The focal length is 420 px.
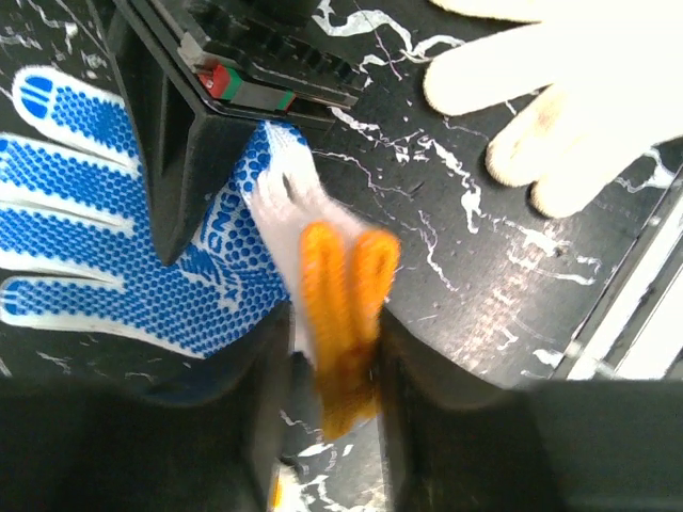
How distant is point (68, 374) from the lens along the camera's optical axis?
0.206 m

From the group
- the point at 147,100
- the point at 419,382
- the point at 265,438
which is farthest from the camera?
the point at 147,100

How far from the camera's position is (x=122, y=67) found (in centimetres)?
14.8

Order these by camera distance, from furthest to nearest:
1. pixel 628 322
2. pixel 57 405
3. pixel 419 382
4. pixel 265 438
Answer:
pixel 628 322
pixel 265 438
pixel 419 382
pixel 57 405

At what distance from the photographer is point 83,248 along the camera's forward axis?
19.4 centimetres

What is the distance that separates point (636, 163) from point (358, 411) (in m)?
0.187

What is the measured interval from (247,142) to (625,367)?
0.206 m

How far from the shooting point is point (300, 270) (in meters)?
0.121

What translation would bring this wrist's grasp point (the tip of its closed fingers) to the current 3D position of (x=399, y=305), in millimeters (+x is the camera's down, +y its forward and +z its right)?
(4, 56, 33)

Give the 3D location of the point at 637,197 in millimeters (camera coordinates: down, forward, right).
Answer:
(-31, 205, 151)

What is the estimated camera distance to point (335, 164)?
207 mm

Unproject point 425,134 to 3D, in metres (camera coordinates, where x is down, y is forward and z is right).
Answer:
(-0.062, 0.207, 0.046)

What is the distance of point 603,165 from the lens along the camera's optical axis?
0.636 feet

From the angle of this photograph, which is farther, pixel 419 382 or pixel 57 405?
pixel 419 382

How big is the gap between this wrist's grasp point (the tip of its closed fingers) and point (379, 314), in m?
0.027

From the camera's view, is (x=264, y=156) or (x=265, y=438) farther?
(x=264, y=156)

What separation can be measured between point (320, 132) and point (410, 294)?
90mm

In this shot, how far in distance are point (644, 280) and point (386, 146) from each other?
14.3cm

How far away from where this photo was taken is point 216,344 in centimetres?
18.2

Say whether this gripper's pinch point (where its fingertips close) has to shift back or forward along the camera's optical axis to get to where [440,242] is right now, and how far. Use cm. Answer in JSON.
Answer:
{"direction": "forward", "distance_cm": 5.6}

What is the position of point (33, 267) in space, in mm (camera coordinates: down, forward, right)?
(3, 196, -142)

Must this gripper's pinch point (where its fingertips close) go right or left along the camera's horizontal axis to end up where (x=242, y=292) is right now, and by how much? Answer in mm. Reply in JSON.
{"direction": "left", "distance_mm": 36}

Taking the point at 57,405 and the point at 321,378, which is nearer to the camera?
the point at 57,405

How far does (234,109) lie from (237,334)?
9.5cm

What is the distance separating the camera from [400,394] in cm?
8.9

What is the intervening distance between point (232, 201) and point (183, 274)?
51mm

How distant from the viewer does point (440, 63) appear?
0.200m
